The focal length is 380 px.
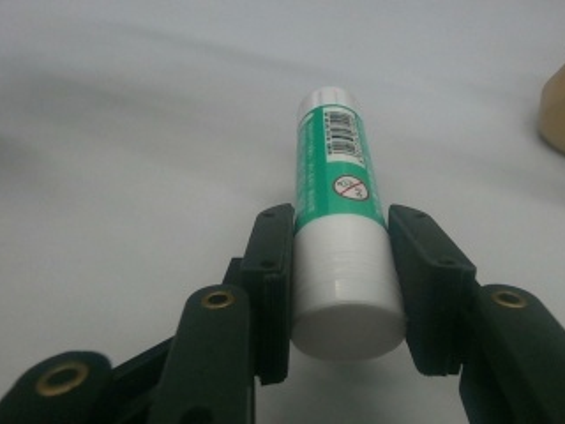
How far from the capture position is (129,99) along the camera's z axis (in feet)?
0.757

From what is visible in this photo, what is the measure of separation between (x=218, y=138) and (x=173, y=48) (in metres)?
0.119

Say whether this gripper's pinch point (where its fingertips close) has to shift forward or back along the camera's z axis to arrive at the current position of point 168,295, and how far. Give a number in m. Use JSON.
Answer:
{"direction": "forward", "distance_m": 0.026}

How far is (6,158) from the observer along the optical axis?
0.194 m

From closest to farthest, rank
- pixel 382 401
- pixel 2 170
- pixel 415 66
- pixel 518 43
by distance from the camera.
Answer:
pixel 382 401
pixel 2 170
pixel 415 66
pixel 518 43

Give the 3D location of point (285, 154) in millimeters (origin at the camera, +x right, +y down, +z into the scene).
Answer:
(2, -29, 193)

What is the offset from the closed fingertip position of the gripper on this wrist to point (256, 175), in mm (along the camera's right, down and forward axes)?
(-26, -26, 70)

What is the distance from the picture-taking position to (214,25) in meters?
0.311

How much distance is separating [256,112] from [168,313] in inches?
5.10

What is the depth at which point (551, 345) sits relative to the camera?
5.3 cm

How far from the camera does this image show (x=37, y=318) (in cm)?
13.2

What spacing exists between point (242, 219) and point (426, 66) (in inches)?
7.22

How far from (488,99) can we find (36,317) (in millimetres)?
252

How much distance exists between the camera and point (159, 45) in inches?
11.18

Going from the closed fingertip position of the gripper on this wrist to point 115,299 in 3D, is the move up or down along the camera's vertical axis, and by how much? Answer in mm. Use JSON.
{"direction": "down", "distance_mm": 22}

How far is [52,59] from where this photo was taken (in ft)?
0.880

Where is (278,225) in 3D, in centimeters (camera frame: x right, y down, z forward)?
(-0.1, 0.3, 8.7)

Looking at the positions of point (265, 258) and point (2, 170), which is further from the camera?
point (2, 170)

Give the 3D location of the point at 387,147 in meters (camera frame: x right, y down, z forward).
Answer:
(0.054, -0.033, 0.195)

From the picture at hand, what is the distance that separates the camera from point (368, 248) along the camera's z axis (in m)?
0.078

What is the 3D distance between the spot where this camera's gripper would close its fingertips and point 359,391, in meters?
0.045

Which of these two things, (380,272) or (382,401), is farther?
(382,401)

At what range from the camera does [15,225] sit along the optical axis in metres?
0.163

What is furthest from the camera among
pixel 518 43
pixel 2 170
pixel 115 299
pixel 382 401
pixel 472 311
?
pixel 518 43

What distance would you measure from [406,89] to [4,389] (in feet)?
0.786

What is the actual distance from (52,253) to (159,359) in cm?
11.2

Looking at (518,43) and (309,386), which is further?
(518,43)
